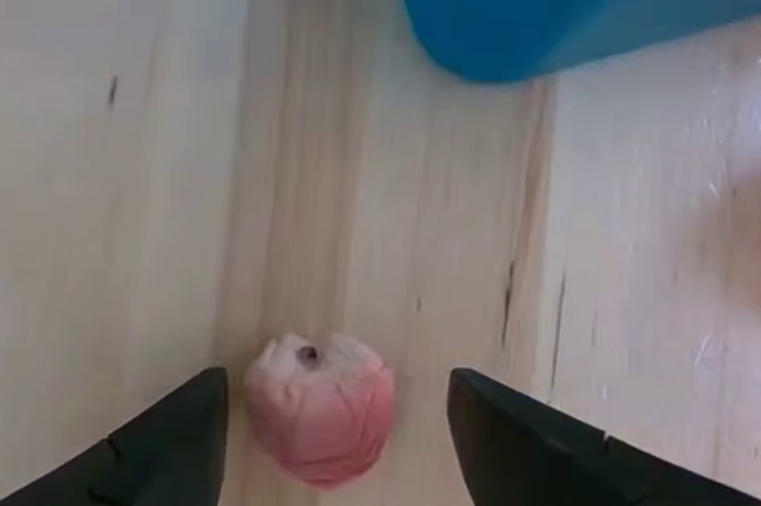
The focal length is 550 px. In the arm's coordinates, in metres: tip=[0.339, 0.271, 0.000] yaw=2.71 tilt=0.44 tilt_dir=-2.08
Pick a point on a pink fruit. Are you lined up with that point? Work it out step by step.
Pink fruit: pixel (321, 406)
Spot straight below the gripper: (352, 392)
Error right in the image ≈ -0.007 m
Error up in the image ≈ -0.001 m
Image right, in the arm's axes = (cos(yaw), sin(yaw)) = (cos(2.71), sin(2.71)) = (-0.908, 0.418)
Image up, in the arm's axes = (-sin(yaw), cos(yaw)) = (-0.418, -0.908)
Move = error right × image right + error up × image up = -0.007 × (-0.908, 0.418) + (-0.001) × (-0.418, -0.908) = (0.007, -0.002) m
New position = tip + move = (0.339, 0.271) + (0.007, -0.002) = (0.346, 0.269) m
Distance to move = √(0.007² + (-0.002)²) = 0.007 m
Lined up (within 0.02 m)? 0.007 < 0.02, so yes
